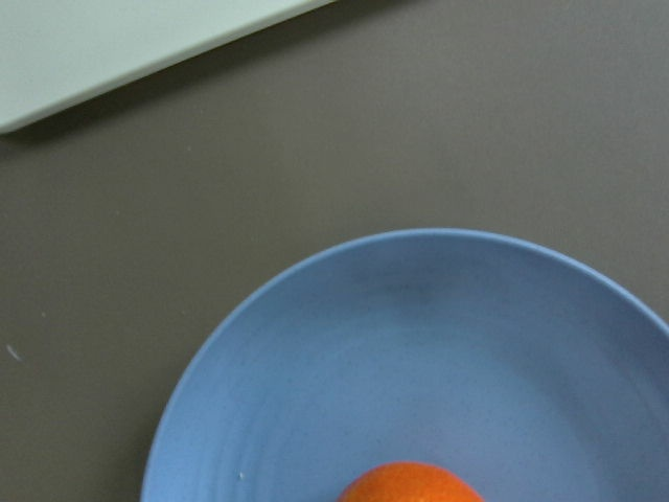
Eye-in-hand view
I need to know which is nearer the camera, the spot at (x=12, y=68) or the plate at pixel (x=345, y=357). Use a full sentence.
Between the spot at (x=12, y=68) and the plate at pixel (x=345, y=357), the lens is nearest to the plate at pixel (x=345, y=357).
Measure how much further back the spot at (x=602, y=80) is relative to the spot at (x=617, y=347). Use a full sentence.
The camera's distance to the spot at (x=602, y=80) is greater than its distance to the spot at (x=617, y=347) by 32mm.
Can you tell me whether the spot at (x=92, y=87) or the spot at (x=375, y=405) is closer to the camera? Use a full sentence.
Measured from the camera, the closer of the spot at (x=92, y=87) and the spot at (x=375, y=405) is the spot at (x=375, y=405).
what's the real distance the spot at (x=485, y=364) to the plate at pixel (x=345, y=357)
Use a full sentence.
The actual distance between the spot at (x=485, y=364) and the plate at pixel (x=345, y=357) is close to 58mm.
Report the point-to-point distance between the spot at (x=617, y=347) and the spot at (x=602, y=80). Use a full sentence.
Going straight from the spot at (x=617, y=347) to the spot at (x=602, y=80) covers 118mm.
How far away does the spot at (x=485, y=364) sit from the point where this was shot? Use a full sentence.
The estimated depth of the spot at (x=485, y=364) from the camera is 200mm.
